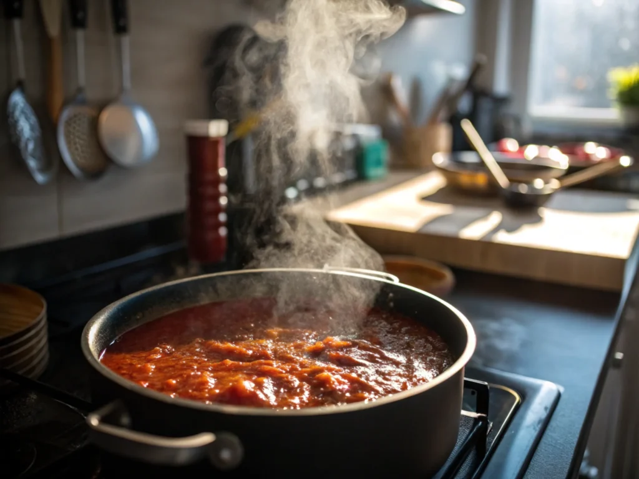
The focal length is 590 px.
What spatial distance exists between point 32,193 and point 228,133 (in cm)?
54

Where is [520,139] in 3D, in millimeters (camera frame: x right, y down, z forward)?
(1271, -635, 3768)

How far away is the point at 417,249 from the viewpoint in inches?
62.1

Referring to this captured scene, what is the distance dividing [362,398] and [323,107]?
1.55 metres

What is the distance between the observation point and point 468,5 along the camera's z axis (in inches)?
139

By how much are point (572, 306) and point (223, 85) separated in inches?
39.7

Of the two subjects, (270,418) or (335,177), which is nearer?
(270,418)

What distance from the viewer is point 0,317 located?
0.92 meters

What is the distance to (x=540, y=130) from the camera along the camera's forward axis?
13.2 feet

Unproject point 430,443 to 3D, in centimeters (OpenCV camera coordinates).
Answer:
(10, 19, 56)

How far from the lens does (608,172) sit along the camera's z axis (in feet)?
6.56

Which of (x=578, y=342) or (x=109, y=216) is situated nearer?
(x=578, y=342)

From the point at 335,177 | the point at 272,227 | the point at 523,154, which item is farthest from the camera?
the point at 523,154

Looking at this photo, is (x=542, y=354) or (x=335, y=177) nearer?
(x=542, y=354)

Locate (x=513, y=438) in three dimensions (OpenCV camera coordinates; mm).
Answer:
(246, 252, 754)

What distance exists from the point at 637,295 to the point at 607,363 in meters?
0.71

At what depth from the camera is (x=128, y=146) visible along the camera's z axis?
4.29ft

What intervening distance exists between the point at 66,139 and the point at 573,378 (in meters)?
1.04

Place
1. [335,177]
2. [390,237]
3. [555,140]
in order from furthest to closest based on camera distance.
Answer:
[555,140], [335,177], [390,237]

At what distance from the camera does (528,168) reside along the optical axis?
2.18 meters

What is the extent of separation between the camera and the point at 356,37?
2012mm

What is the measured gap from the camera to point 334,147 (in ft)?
6.87

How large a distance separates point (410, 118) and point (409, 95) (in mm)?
139
